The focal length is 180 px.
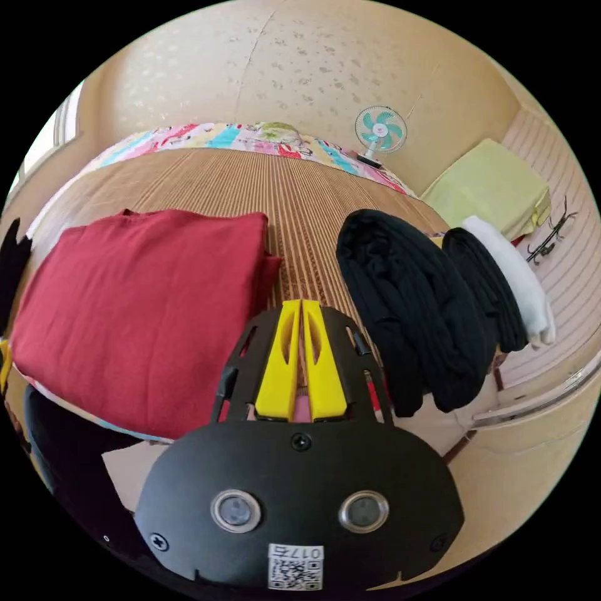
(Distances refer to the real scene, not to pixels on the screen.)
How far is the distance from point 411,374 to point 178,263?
1.141 feet

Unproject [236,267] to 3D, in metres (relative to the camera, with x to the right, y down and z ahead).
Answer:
(-0.077, -0.050, 0.206)

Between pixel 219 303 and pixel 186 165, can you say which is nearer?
pixel 219 303

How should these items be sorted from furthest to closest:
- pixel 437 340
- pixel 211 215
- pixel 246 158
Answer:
pixel 246 158 > pixel 211 215 > pixel 437 340

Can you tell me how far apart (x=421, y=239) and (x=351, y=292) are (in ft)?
0.413

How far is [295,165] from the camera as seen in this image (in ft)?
1.799

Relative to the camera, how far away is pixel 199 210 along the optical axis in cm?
28.5

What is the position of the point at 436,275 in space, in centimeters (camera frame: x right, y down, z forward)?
(17.1, -4.0, 18.1)

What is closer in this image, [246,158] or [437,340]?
[437,340]

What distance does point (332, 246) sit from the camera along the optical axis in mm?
328

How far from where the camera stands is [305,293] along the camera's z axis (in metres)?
0.251

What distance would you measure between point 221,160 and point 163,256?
0.494 metres

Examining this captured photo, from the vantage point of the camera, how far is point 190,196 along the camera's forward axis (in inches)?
11.86

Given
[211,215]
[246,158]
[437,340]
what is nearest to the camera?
[437,340]

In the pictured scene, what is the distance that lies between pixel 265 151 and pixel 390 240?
73.0 cm

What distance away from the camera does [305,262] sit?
28.3 centimetres

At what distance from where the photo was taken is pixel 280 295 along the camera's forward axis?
23.8 centimetres

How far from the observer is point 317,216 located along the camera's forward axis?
375mm

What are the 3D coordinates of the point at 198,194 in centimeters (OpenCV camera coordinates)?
(-22.8, -25.5, 31.2)

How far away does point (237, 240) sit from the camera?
0.229 metres

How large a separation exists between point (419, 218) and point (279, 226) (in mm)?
743

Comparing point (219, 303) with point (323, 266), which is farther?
point (323, 266)

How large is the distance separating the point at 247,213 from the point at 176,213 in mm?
138
